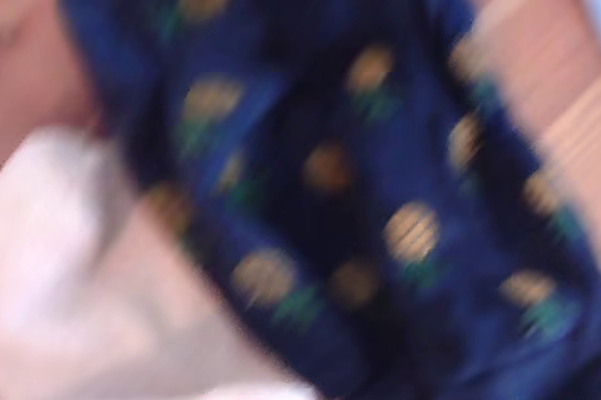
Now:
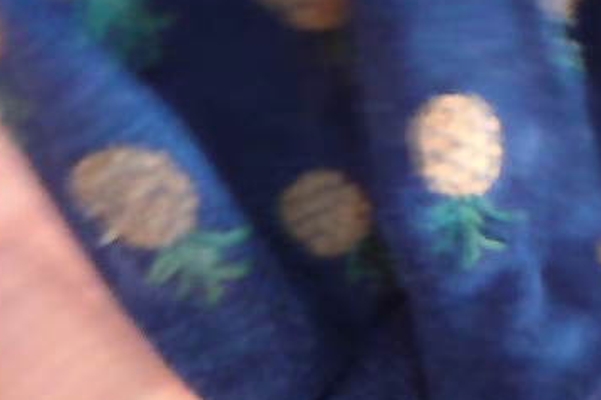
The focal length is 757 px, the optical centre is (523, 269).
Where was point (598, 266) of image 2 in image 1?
[499, 289]
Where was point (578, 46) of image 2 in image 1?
[473, 179]
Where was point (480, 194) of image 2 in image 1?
[424, 255]
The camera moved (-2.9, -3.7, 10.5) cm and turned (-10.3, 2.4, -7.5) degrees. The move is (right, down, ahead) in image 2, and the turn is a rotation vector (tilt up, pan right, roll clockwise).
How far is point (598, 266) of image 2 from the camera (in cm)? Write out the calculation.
Match in image 1: (499, 289)
Lens distortion: small
Without the rotation = (499, 289) rotated by (10.3, -2.4, 7.5) degrees = (473, 147)
Shift in x = 473 − 598 = -125 px
Pixels from centre = 473 − 523 = -50 px
Depth = (focal length × move right − pixels from centre × move ahead) ÷ shift = (757 × (-2.9) − (-50) × 10.5) ÷ (-125) = (-2195.3 − (-525)) ÷ (-125) = -1670.3 ÷ (-125) = 13.4 cm
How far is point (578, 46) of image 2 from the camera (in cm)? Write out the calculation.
Match in image 1: (473, 179)
Lens distortion: small
Without the rotation = (473, 179) rotated by (10.3, -2.4, 7.5) degrees = (460, 28)
Shift in x = 460 − 578 = -118 px
Pixels from centre = 460 − 523 = -63 px
Depth = (focal length × move right − pixels from centre × move ahead) ÷ shift = (757 × (-2.9) − (-63) × 10.5) ÷ (-118) = (-2195.3 − (-661.5)) ÷ (-118) = -1533.8 ÷ (-118) = 13.0 cm
